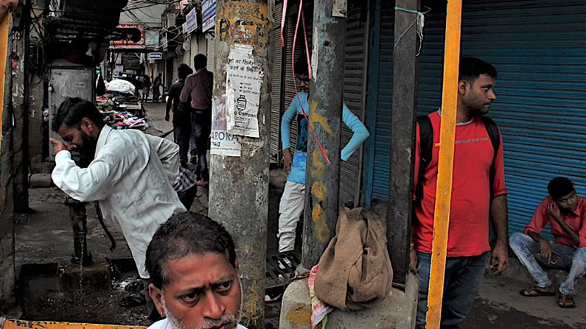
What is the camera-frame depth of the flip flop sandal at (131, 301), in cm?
476.2
